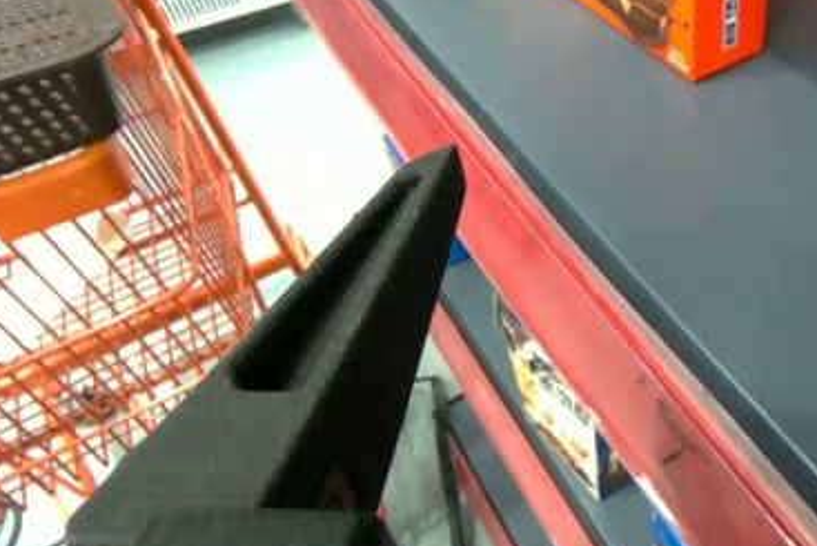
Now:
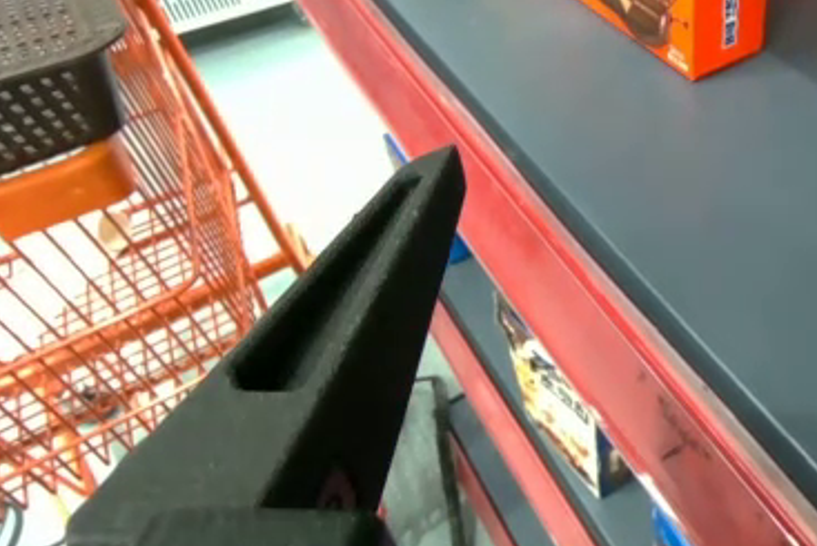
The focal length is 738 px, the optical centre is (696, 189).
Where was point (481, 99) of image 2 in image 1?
[481, 100]
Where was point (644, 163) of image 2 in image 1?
[644, 165]
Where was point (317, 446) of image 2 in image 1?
on the gripper
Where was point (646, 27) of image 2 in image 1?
[646, 28]
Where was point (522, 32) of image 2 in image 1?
[521, 33]
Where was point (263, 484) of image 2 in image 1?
on the gripper
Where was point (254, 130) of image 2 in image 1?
[254, 130]
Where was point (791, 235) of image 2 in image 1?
[791, 237]
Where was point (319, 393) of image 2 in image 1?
on the gripper
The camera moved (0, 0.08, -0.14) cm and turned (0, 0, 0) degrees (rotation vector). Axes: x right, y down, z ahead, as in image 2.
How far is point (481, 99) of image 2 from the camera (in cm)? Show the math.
Match in image 1: (481, 100)
Lens distortion: small
With the camera's turn undone = (481, 100) rotated by (0, 0, 0) degrees = (481, 100)
Parallax in y = 100 − 99 = 1 px, too small to triangulate
Depth by eye ≈ 32.7 cm
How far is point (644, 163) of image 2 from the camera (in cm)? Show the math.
Match in image 1: (644, 165)
Lens distortion: small
With the camera's turn undone = (644, 165) rotated by (0, 0, 0) degrees = (644, 165)
Parallax in y = 165 − 163 = 2 px, too small to triangulate
Depth by eye ≈ 29.7 cm
